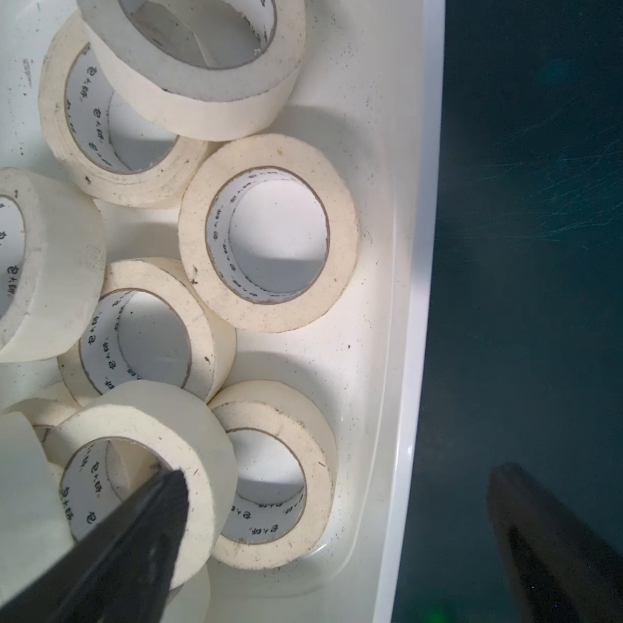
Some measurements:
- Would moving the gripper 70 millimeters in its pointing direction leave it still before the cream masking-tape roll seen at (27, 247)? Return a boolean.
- true
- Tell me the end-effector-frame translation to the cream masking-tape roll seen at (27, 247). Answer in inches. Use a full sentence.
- The TCP reaches the cream masking-tape roll seen at (27, 247) after a tool-frame translation of 7.0 inches to the left, 0.9 inches up and 5.2 inches forward.
